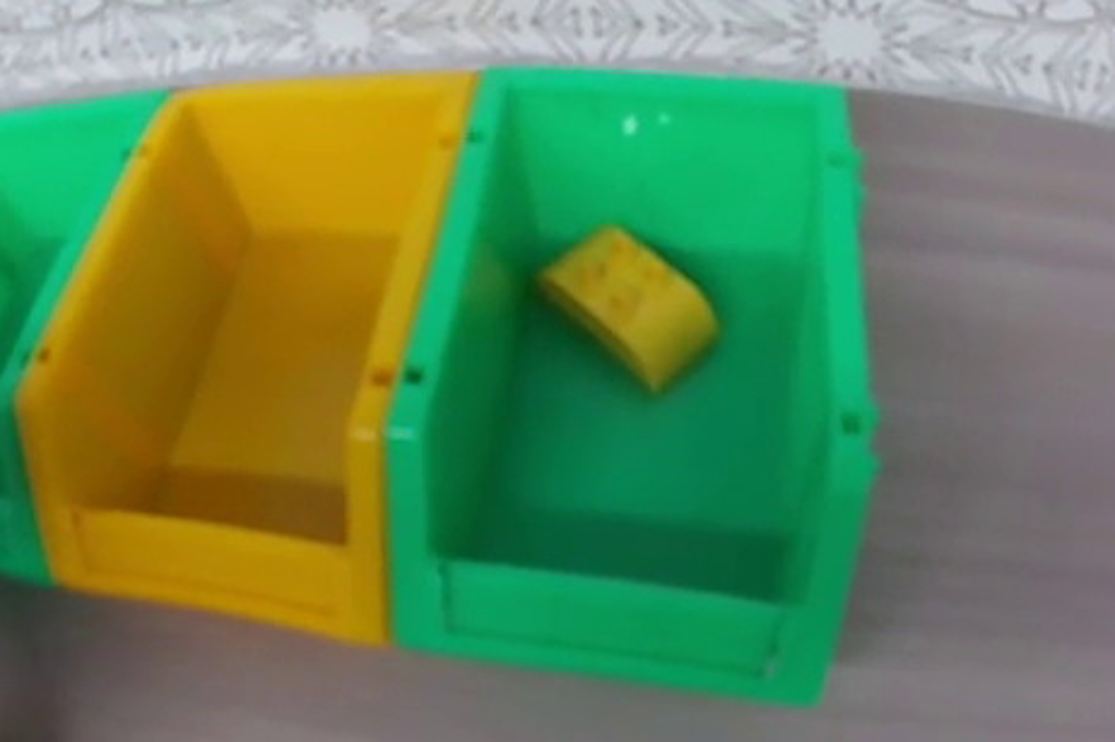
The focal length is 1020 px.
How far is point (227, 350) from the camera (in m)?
0.382
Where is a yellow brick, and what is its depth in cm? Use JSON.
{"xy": [629, 304], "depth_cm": 32.3}
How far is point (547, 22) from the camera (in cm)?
42.9
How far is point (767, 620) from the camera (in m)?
0.246
